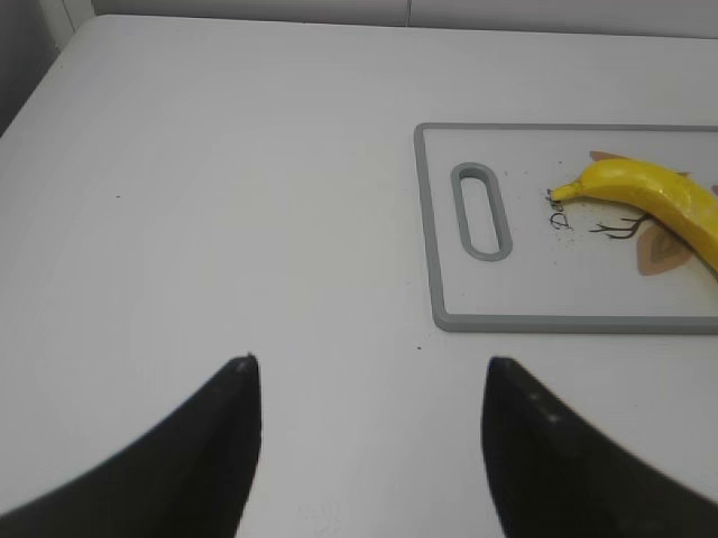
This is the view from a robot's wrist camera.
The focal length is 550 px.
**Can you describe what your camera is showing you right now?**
I see a mostly empty white table with a grey-rimmed cutting board on the right side, running out of view. A yellow banana lies across the board, partly covering a printed brown and black design. Two dark gripper fingers show at the bottom of the view.

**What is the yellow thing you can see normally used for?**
It looks like a banana, which is normally peeled and eaten as food.

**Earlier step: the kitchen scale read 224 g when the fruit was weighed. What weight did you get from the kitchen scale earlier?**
The kitchen scale read 224 g.

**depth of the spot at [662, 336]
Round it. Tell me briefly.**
Its depth is about 15 inches.

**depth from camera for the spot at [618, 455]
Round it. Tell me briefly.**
3 inches or so.

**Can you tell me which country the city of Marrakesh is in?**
Morocco

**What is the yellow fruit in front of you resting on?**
On the grey-rimmed cutting board

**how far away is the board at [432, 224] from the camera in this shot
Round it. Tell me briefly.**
About 18 inches.

